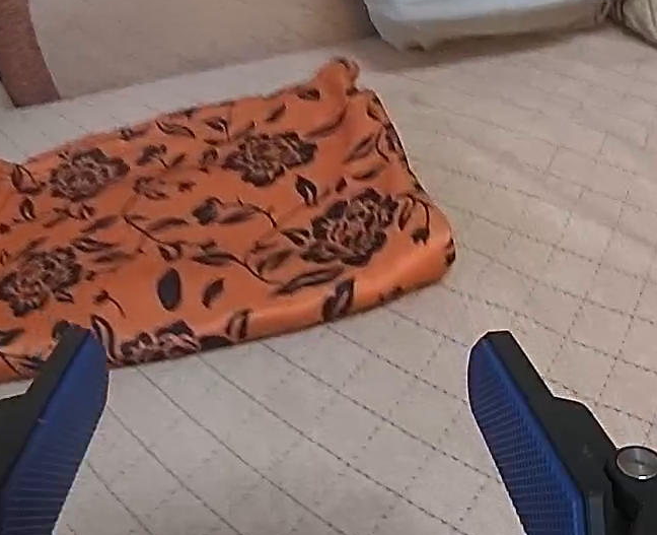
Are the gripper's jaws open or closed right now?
The gripper is open, with a wide gap between its two fingers.
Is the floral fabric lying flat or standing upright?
It is lying flat on the quilted surface.
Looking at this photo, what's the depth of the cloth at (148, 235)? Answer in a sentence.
The cloth at (148, 235) has a depth from the camera of 45.7 cm.
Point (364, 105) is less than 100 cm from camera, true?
yes
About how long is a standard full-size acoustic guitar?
A standard full-size acoustic guitar is about one metre long.
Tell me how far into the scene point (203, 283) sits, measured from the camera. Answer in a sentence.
The range from the camera to point (203, 283) is 41.0 cm.
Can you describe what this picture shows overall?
An orange fabric item with a dark floral pattern lies on a pale quilted surface, which looks like a bed or sofa. Two blue and black gripper fingers reach in from the bottom corners. Part of something pale and soft-looking, perhaps a pillow, can be seen at the top right.
